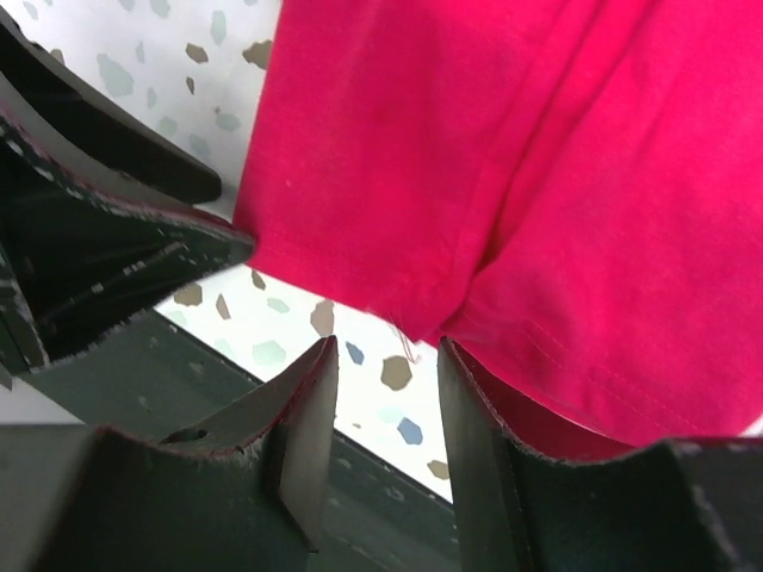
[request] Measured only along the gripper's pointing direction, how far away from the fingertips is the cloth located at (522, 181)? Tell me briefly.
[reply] Looks like 4.6 centimetres.
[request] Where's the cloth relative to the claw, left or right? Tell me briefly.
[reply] I'm going with right.
